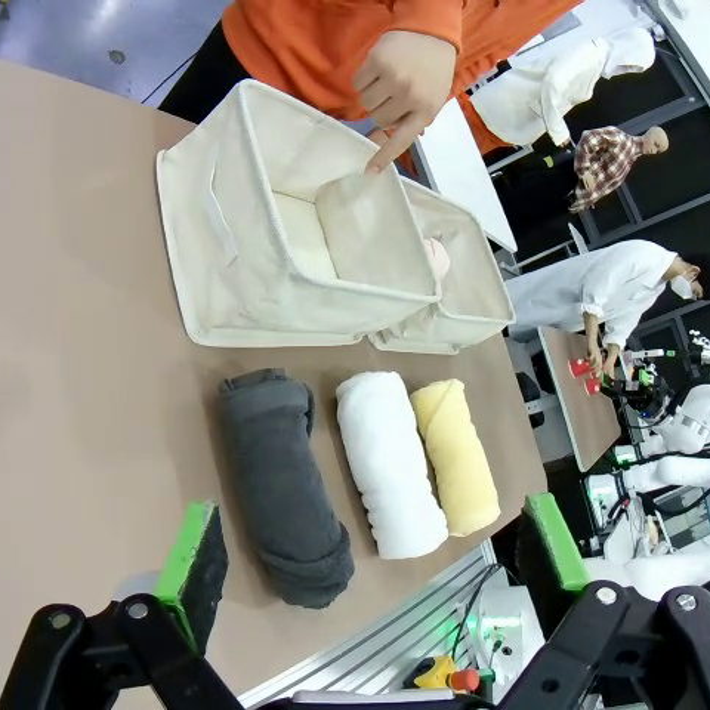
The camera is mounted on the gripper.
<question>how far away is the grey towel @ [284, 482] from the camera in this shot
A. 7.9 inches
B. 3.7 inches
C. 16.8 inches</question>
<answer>C. 16.8 inches</answer>
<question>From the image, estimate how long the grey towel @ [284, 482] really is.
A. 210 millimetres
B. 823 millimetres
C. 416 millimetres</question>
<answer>A. 210 millimetres</answer>
